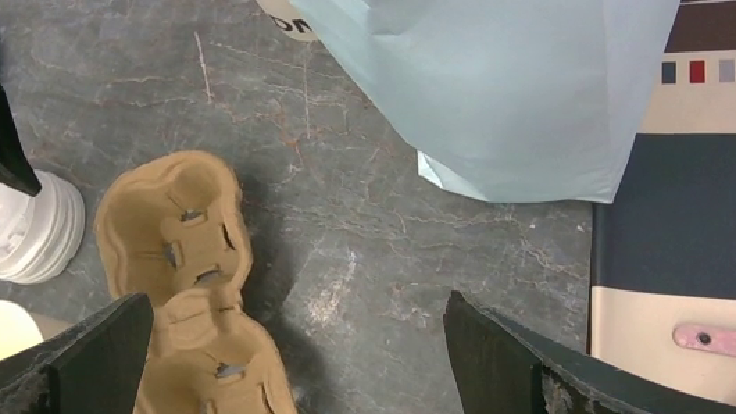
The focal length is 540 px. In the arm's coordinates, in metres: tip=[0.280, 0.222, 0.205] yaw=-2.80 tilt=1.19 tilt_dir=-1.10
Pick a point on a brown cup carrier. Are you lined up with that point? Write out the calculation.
Brown cup carrier: at (196, 328)
Where the gripper would land if lowered straight down: (402, 358)
Gap right in the image ≈ -0.115 m
Gap up in the image ≈ 0.019 m
Image right, in the arm's axes = (cos(yaw), sin(yaw)) = (cos(-2.80), sin(-2.80)) = (-0.942, -0.335)
Image up, in the arm's axes = (-sin(yaw), cos(yaw)) = (0.335, -0.942)
Move = gap right × image right + gap up × image up = -0.115 × (-0.942, -0.335) + 0.019 × (0.335, -0.942) = (0.115, 0.021) m
Goal = tip + move = (0.280, 0.222) + (0.115, 0.021) = (0.395, 0.243) m
Length of the move = √(0.115² + 0.021²) = 0.117 m
Lined up (within 0.02 m)? 0.117 ≥ 0.02, so no
